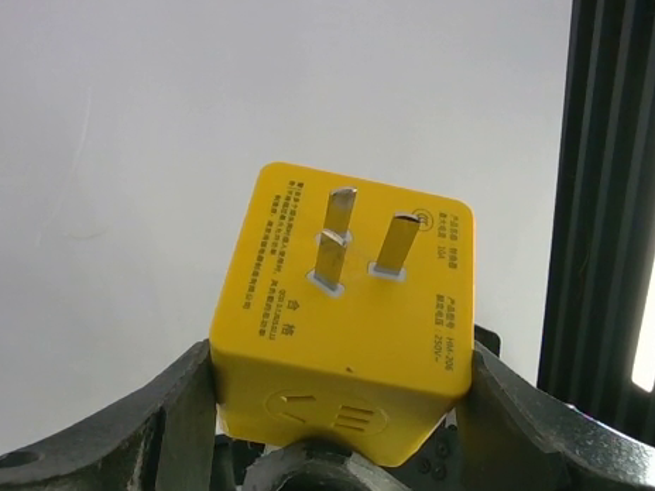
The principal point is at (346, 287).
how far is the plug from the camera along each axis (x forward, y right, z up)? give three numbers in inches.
(4.8, 0.0, -0.3)

